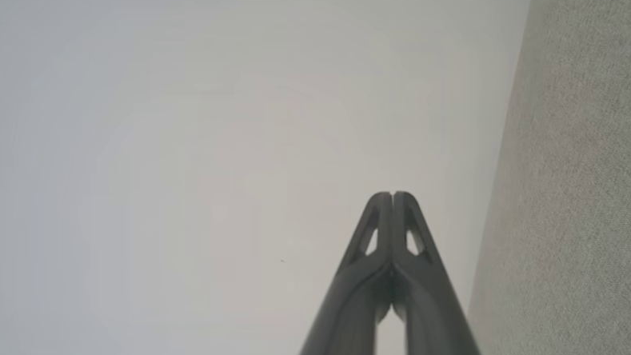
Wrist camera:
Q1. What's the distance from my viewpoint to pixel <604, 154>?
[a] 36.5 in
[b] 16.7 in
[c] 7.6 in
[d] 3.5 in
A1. [c] 7.6 in

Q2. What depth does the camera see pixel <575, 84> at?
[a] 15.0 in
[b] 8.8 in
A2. [b] 8.8 in

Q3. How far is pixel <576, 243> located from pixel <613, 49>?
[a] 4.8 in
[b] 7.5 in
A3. [a] 4.8 in

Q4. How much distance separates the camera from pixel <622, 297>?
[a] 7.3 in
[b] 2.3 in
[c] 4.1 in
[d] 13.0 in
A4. [a] 7.3 in

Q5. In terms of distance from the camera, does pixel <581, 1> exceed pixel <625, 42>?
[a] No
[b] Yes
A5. [b] Yes

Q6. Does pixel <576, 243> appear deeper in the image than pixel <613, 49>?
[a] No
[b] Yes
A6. [b] Yes

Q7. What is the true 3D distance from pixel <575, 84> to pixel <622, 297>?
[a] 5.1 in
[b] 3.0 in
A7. [a] 5.1 in

